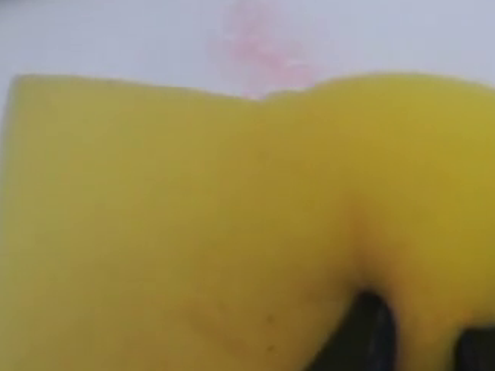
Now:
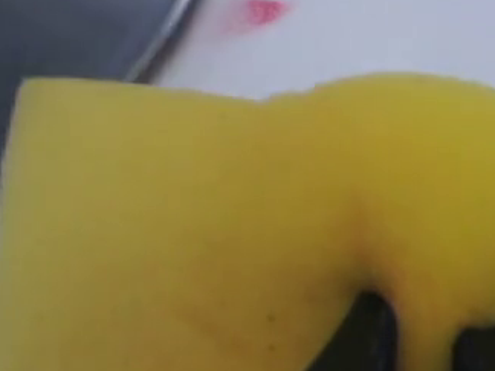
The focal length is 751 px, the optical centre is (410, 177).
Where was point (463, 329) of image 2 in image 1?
on the gripper
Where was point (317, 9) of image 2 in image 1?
out of view
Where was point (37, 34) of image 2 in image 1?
out of view
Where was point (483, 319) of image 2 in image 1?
on the gripper
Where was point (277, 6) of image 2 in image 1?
out of view
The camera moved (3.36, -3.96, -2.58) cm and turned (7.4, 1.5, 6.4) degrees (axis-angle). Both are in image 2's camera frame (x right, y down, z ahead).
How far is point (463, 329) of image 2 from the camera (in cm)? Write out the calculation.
In image 1: it moves with the camera, so can't triangulate
Depth: about 10.2 cm
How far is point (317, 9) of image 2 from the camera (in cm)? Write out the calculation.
In image 1: out of view, so can't triangulate
Depth: about 26.3 cm
